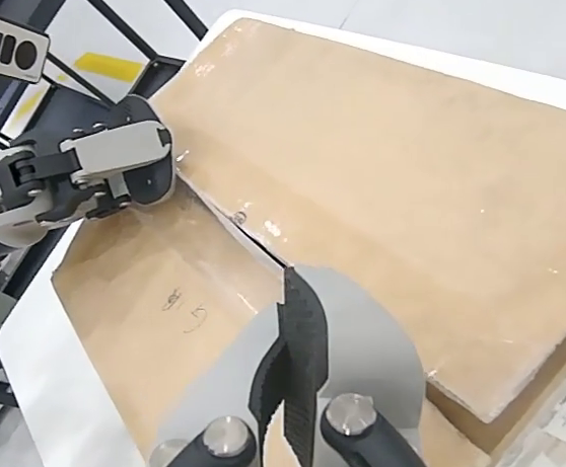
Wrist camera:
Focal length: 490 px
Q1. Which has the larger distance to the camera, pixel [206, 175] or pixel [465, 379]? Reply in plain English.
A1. Pixel [206, 175] sits farther back.

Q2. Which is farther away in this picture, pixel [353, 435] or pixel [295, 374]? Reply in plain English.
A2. The farther one is pixel [295, 374].

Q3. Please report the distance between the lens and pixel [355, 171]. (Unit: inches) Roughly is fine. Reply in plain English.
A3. I'd say 9 inches.

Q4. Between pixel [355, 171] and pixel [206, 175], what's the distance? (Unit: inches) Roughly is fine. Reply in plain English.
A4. About 4 inches.

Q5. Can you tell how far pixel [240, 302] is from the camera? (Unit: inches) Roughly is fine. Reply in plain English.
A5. About 10 inches.

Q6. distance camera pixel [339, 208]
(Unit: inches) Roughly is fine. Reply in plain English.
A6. Roughly 9 inches.

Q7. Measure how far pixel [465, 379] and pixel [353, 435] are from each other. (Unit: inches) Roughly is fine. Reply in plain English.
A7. My estimate is 4 inches.

